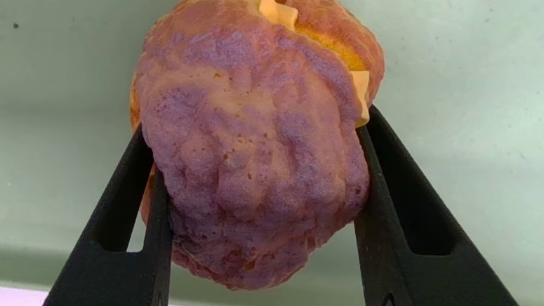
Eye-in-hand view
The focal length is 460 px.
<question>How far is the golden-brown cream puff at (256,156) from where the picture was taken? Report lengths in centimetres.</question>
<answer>Roughly 9.4 centimetres from the viewpoint.</answer>
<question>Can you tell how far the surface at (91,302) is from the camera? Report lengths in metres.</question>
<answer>Around 0.076 metres.</answer>
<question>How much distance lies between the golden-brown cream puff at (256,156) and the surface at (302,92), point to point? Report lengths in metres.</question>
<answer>Around 0.017 metres, point to point.</answer>
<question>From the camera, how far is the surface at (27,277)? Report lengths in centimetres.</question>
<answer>Around 15.5 centimetres.</answer>
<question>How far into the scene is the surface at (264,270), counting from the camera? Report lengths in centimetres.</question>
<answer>About 11.2 centimetres.</answer>
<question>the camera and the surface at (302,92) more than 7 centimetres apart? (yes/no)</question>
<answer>Yes.</answer>
